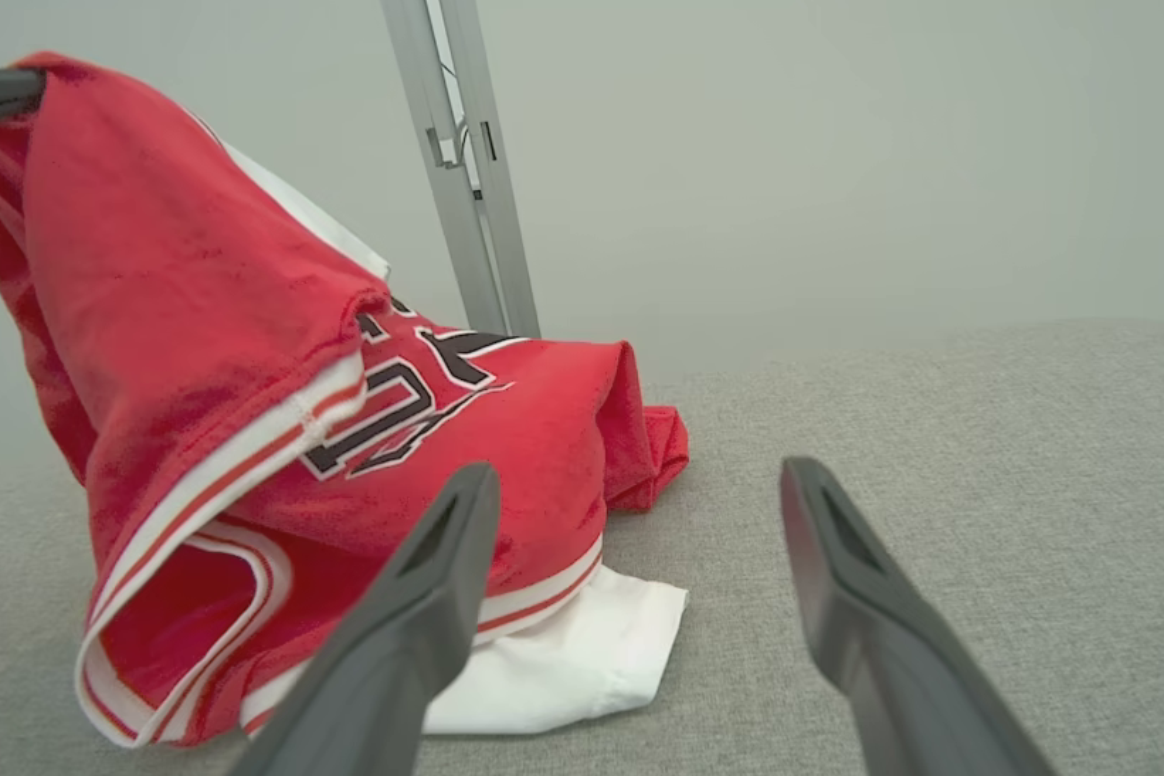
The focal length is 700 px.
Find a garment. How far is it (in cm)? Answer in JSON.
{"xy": [270, 409], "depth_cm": 19.6}
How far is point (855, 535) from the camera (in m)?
0.091
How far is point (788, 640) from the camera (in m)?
0.247
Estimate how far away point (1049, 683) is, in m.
0.221
